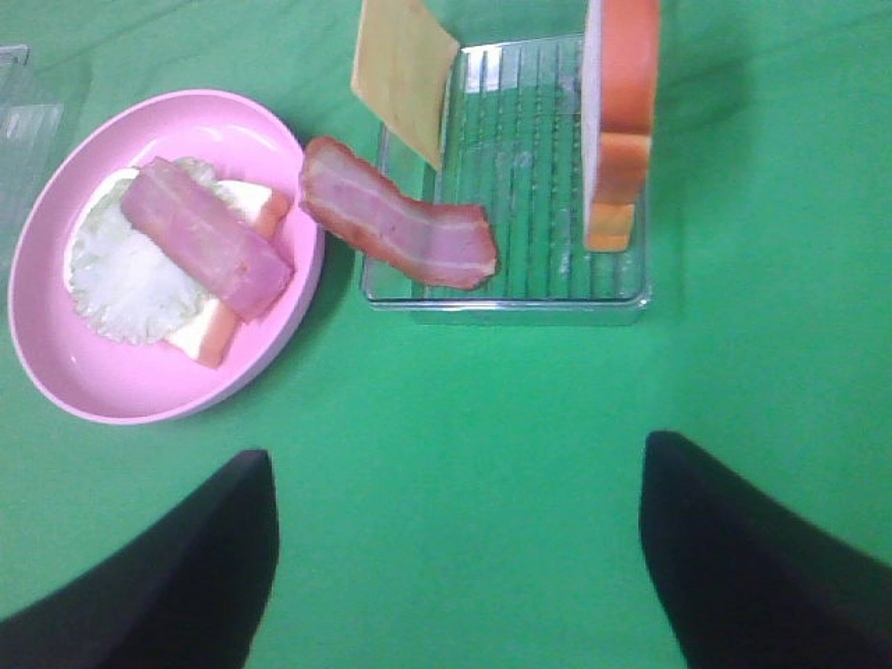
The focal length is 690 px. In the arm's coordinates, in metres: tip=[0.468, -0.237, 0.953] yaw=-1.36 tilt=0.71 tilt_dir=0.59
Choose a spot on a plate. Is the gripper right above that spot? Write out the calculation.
Plate: at (101, 379)
Spot straight below the gripper: (579, 504)
Offset right in the image: about -0.275 m
Offset up in the image: about 0.072 m
Image right, in the arm's axes = (cos(yaw), sin(yaw)) = (cos(-1.36), sin(-1.36)) = (0.209, -0.978)
Image up, in the arm's axes = (-sin(yaw), cos(yaw)) = (0.978, 0.209)
Move = offset right * image right + offset up * image up = -0.275 * (0.209, -0.978) + 0.072 * (0.978, 0.209) = (0.013, 0.284) m
New position = tip + move = (0.468, -0.237) + (0.013, 0.284) = (0.481, 0.047) m
Length of the move = sqrt(0.013^2 + 0.284^2) = 0.284 m
Lined up (within 0.02 m)? 0.284 >= 0.02, so no
